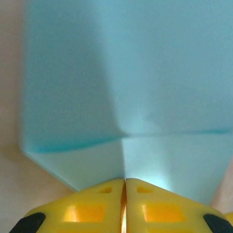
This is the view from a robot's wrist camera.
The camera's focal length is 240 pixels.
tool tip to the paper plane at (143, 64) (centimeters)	5.0
